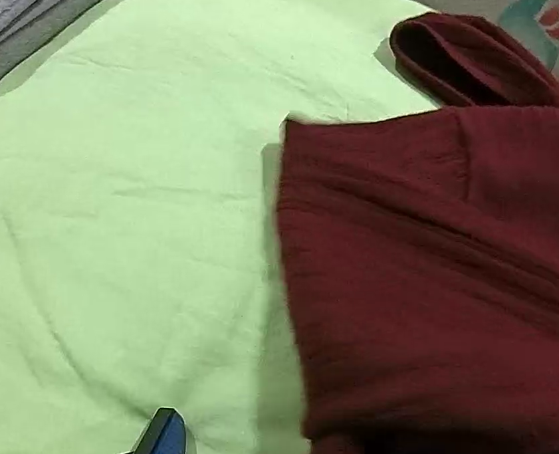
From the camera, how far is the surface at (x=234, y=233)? 16 cm.
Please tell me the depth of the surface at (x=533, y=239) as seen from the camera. 17 cm.
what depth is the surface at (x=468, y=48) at 25 cm.
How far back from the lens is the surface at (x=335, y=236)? 15 cm.
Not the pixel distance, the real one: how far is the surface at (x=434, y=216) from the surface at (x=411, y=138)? 6 cm.
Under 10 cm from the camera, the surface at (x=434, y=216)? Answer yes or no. No.
